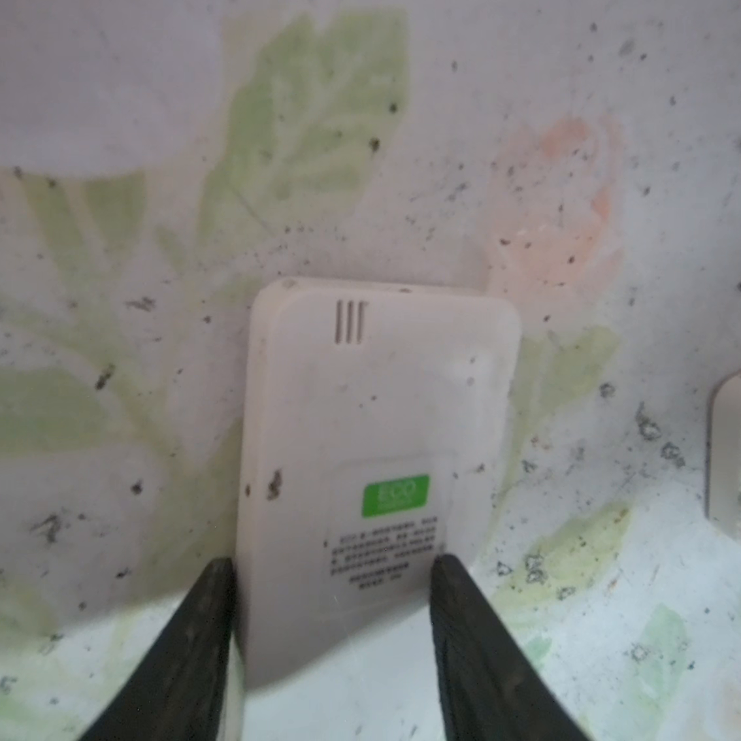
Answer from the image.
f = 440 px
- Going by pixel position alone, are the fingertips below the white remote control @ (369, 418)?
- Yep
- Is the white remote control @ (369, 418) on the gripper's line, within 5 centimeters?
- Yep
